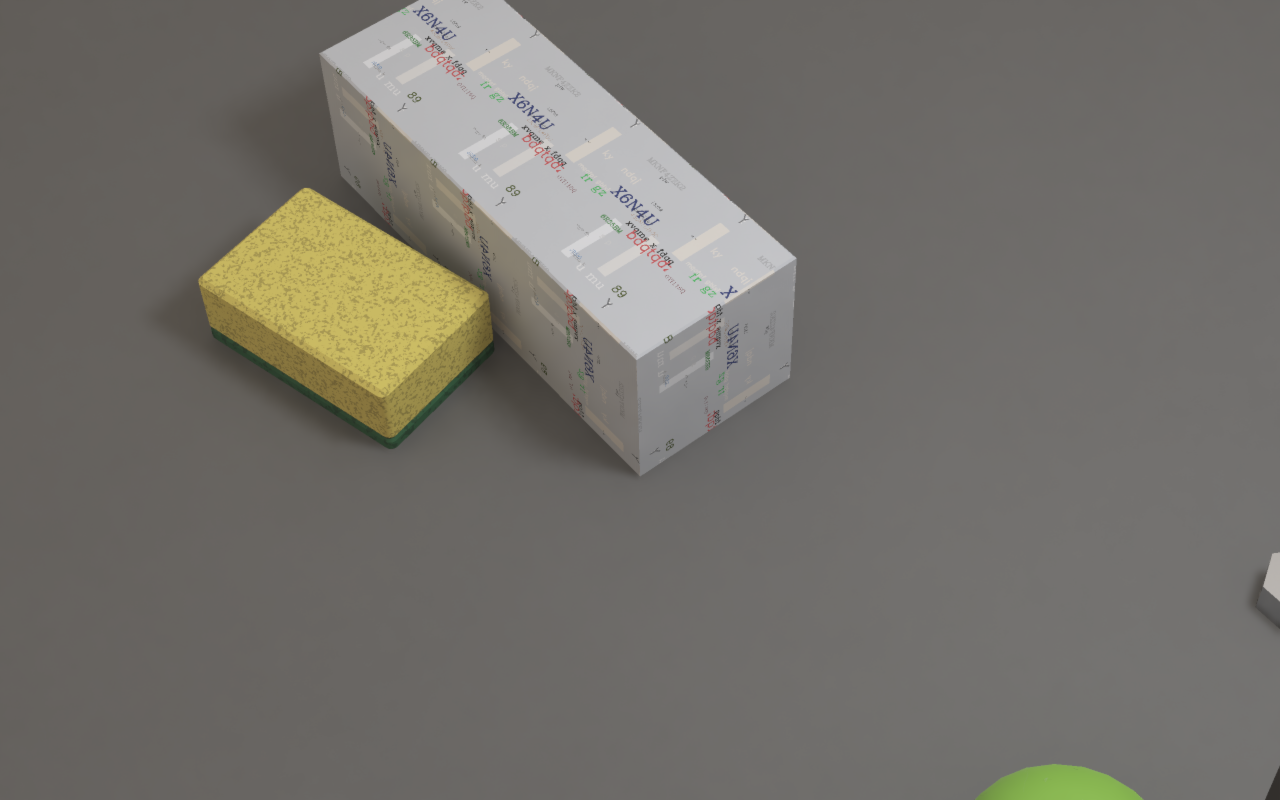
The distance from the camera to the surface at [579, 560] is 79.9 cm.
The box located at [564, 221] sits 80.4 cm from the camera.
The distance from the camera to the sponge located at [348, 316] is 82.6 cm.
